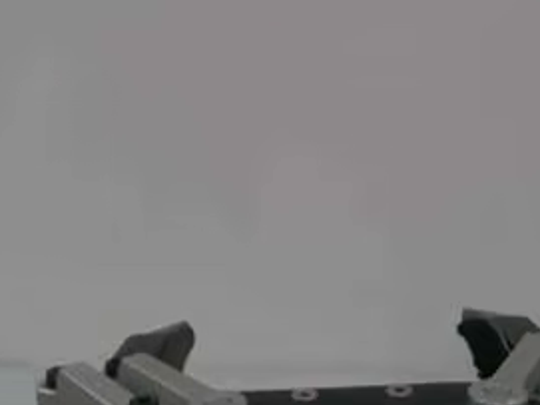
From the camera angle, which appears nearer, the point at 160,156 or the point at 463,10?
the point at 463,10

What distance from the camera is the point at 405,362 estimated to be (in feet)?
1.900

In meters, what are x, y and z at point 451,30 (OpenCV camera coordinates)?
(0.144, -0.135, 0.508)

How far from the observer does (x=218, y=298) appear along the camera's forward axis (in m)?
0.596

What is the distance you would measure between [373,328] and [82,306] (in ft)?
0.885

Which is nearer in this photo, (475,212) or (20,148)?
(475,212)

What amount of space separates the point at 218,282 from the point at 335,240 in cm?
11.3

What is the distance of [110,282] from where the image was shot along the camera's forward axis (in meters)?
0.612

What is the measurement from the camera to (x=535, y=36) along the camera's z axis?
497 millimetres

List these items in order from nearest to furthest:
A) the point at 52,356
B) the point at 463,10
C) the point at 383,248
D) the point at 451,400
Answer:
the point at 451,400 < the point at 463,10 < the point at 383,248 < the point at 52,356

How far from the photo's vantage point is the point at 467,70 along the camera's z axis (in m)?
0.513

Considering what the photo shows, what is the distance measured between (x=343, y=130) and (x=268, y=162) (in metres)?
0.070

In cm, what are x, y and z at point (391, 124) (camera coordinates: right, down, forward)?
(10.0, -6.4, 53.3)

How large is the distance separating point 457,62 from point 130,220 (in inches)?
12.30

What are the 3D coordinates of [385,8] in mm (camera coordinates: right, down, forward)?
(92, -154, 514)

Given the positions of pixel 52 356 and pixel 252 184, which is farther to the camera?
pixel 52 356

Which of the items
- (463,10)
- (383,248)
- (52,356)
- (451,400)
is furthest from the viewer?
(52,356)

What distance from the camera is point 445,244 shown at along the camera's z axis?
54.8 cm

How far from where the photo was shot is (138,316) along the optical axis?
0.615 metres

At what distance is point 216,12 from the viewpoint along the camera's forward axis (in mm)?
539

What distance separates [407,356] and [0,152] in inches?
16.10

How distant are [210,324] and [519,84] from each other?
336 millimetres

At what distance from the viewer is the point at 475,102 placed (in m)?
0.517
